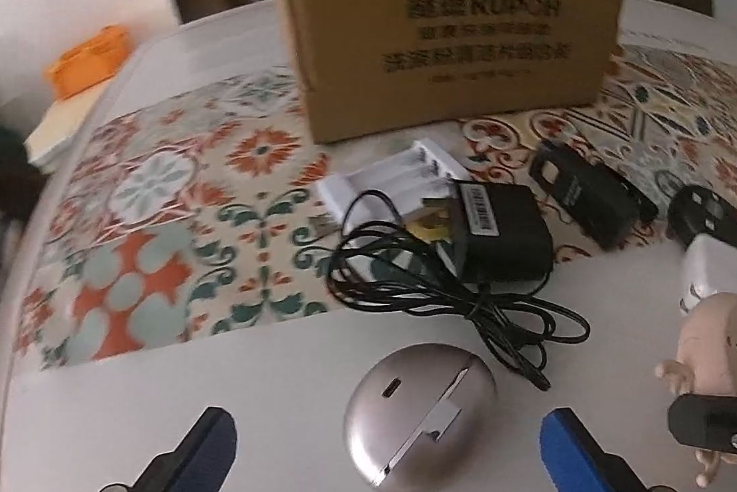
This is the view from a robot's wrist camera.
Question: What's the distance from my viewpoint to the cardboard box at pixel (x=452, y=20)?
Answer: approx. 19cm

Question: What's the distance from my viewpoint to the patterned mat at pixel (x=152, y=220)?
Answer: approx. 24cm

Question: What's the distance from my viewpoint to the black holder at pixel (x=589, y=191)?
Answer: approx. 20cm

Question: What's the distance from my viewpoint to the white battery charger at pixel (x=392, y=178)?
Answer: approx. 23cm

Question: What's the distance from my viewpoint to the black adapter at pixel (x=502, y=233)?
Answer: approx. 17cm

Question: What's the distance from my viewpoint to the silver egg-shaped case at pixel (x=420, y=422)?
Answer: approx. 13cm

